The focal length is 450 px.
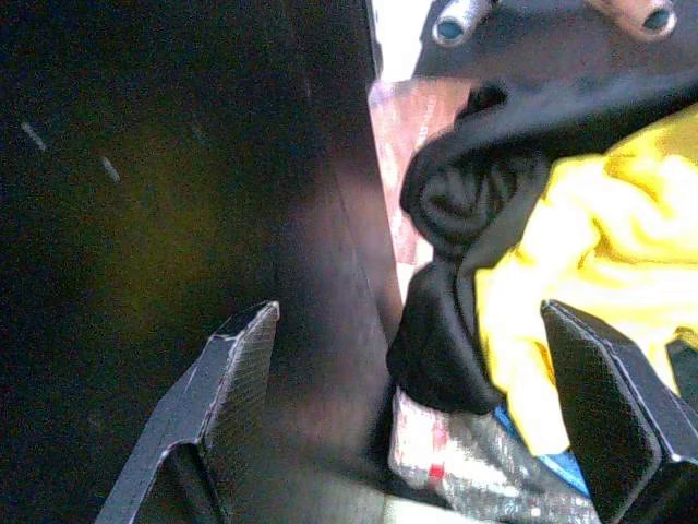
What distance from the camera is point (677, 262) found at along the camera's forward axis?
216 millimetres

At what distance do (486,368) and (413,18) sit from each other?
1.267 meters

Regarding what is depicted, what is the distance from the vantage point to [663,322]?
9.13 inches

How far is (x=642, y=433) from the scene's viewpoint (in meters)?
0.070

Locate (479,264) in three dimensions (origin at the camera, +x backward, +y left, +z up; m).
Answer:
(-0.241, -0.068, 0.001)

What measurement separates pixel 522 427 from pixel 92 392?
184mm

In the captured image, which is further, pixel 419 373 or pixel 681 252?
pixel 419 373

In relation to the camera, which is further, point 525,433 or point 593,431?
point 525,433

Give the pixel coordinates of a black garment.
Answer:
[470,186]

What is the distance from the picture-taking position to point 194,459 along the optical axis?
0.228 ft

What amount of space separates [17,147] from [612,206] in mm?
229

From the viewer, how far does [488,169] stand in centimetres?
24.7

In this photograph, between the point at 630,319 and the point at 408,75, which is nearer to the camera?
the point at 630,319

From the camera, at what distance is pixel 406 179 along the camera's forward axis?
0.836 ft

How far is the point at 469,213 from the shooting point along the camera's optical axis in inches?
9.50

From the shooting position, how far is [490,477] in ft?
1.579

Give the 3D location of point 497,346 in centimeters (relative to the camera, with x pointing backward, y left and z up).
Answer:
(-21.8, -7.1, -3.9)

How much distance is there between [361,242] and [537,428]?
0.230 metres
